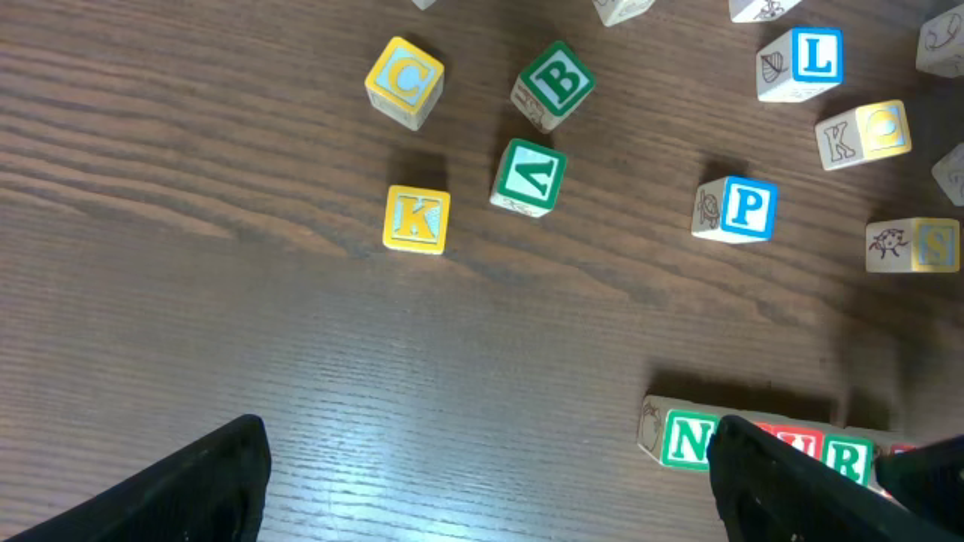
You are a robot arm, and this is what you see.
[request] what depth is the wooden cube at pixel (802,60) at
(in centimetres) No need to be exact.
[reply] Approx. 26 cm
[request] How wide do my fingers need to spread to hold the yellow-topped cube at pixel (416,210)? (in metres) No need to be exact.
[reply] Approx. 0.03 m
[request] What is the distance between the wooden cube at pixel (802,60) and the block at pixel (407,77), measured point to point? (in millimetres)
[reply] Approx. 212 mm
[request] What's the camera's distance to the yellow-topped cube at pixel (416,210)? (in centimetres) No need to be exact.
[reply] Approx. 24 cm
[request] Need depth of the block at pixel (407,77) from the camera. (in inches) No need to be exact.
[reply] Approx. 9 in
